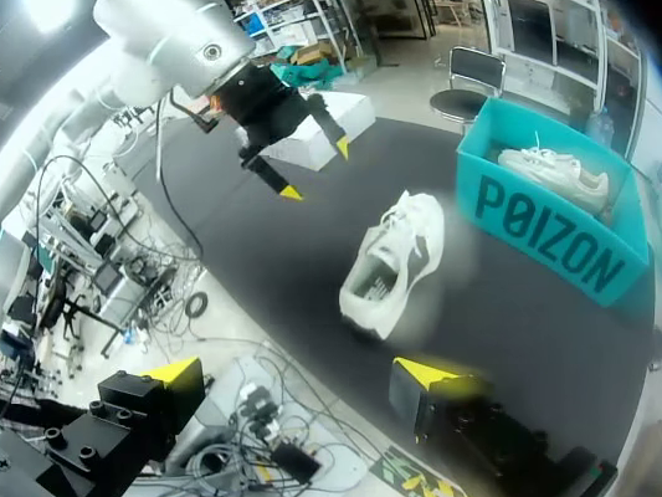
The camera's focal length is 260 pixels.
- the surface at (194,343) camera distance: 1.397 meters
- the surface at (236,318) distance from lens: 1.423 meters
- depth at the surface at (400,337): 0.395 meters
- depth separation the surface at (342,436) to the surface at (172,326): 0.685 meters
